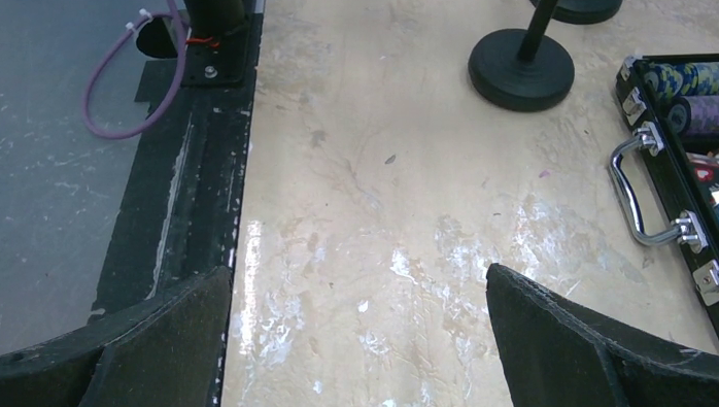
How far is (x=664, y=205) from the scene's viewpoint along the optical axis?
0.389 metres

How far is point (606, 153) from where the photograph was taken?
430 millimetres

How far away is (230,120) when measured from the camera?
46.9cm

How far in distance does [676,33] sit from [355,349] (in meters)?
0.514

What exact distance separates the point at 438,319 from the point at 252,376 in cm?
14.8

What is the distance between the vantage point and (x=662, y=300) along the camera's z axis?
0.349m

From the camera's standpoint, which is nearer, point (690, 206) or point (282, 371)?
point (282, 371)

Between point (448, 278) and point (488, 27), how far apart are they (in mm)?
330

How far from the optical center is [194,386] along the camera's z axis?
114 millimetres

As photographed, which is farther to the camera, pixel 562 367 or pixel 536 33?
pixel 536 33

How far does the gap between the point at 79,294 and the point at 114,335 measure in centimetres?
33.6

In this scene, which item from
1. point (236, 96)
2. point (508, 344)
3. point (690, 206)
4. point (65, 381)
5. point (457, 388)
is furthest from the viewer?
point (236, 96)

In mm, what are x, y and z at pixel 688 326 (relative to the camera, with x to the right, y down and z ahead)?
(254, 94, 337)

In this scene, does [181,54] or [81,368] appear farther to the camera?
[181,54]

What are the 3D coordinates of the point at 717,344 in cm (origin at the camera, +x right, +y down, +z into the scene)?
(27.0, 10.6, 32.9)

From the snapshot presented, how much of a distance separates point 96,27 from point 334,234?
422 mm

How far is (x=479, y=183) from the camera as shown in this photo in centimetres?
41.6

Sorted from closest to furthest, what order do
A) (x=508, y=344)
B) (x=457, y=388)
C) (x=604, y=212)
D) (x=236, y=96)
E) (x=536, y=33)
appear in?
1. (x=508, y=344)
2. (x=457, y=388)
3. (x=604, y=212)
4. (x=536, y=33)
5. (x=236, y=96)

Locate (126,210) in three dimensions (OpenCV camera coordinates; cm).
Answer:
(-21.3, 0.7, 40.6)

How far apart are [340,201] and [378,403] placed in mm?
177

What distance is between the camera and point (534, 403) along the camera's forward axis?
103 mm

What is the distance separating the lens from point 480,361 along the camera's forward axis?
1.080ft

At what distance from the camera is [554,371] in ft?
0.304
